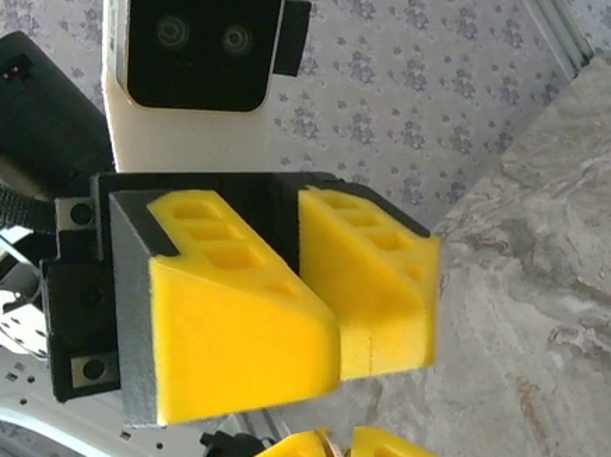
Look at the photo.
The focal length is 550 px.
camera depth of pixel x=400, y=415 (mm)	561
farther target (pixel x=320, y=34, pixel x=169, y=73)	pixel x=320, y=34
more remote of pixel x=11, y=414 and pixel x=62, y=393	pixel x=11, y=414
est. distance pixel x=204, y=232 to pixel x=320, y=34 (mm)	703
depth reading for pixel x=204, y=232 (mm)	122
